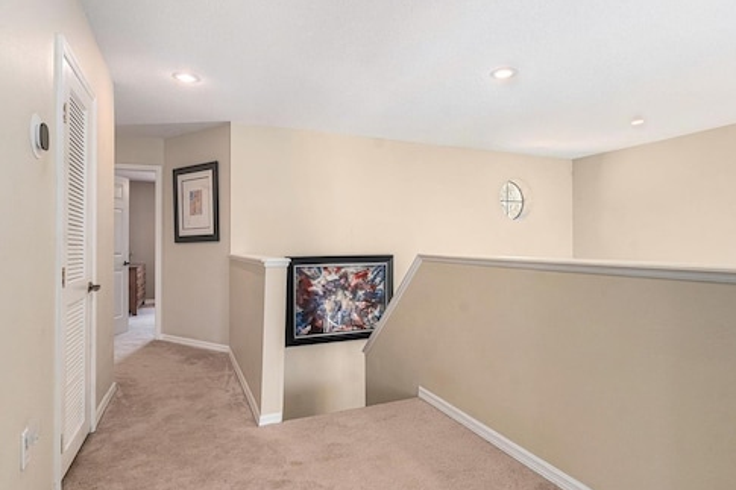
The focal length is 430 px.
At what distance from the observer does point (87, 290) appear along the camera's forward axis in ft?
7.94

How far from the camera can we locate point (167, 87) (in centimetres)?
340

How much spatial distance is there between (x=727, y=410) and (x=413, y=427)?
164 cm

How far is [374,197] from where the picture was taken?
5.02 meters

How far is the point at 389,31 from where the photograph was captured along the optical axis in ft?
8.13

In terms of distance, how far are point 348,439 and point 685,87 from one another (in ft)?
11.7

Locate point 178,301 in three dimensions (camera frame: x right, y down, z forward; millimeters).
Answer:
(-2102, 625, 4935)

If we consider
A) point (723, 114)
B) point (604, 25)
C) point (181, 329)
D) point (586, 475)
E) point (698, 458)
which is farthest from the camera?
point (181, 329)

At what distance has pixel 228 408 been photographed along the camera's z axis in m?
2.95

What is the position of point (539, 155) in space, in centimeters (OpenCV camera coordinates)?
(237, -123, 585)

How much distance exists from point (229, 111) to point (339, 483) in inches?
129

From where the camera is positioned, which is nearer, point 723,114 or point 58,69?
point 58,69

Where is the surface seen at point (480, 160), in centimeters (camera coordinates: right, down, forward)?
(148, -112, 561)

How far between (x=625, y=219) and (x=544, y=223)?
40.1 inches

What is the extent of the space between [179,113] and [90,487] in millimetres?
3114

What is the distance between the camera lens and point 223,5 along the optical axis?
2241mm

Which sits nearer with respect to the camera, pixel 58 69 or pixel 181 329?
pixel 58 69

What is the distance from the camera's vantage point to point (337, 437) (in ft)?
8.04

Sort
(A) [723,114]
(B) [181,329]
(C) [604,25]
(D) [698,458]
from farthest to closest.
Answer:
(B) [181,329]
(A) [723,114]
(C) [604,25]
(D) [698,458]

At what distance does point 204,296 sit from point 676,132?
5392 mm

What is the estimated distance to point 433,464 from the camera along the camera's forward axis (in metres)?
2.13

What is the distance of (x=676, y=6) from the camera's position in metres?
2.14

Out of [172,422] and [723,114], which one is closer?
[172,422]
